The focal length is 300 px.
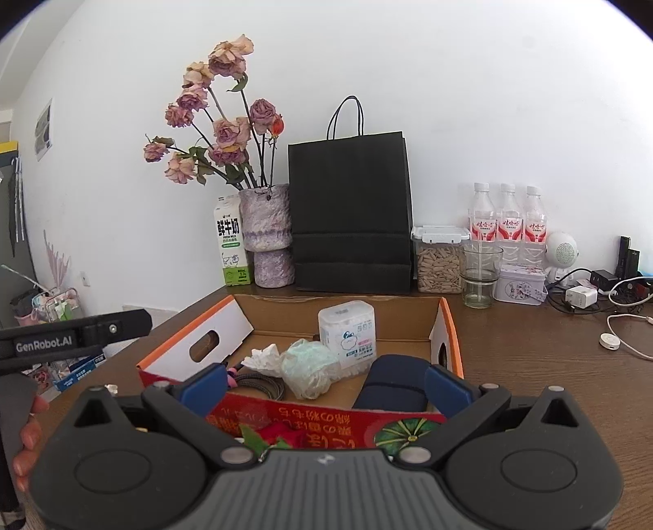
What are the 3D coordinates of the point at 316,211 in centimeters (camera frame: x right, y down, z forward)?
(-2.2, -17.1, 61.3)

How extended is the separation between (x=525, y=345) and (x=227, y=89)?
35.99 inches

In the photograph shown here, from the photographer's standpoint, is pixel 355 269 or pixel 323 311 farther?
pixel 355 269

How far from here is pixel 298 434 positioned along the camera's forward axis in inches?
8.81

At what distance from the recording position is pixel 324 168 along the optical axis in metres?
0.581

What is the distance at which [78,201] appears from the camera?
1082mm

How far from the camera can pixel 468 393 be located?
9.1cm

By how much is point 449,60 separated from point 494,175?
0.947 ft

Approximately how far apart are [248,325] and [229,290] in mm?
287

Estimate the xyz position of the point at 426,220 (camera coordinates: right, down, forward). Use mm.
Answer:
(223, -166, 645)

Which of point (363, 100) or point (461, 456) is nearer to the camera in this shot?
point (461, 456)

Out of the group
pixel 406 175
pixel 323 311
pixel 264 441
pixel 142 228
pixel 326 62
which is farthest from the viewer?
pixel 142 228

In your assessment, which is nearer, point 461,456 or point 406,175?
point 461,456

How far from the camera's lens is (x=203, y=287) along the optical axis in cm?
94.3

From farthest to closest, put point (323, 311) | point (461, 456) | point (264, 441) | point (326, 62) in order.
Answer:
point (326, 62) > point (323, 311) > point (264, 441) > point (461, 456)

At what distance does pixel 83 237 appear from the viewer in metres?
1.148

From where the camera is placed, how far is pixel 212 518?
0.036 m

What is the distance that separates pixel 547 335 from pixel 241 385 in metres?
0.460

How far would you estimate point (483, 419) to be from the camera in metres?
0.067

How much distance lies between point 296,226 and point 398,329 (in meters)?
0.335

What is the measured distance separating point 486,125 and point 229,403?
2.261 feet

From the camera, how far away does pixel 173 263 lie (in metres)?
0.958

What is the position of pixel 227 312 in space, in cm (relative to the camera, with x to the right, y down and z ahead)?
(-15.4, 2.8, 44.9)
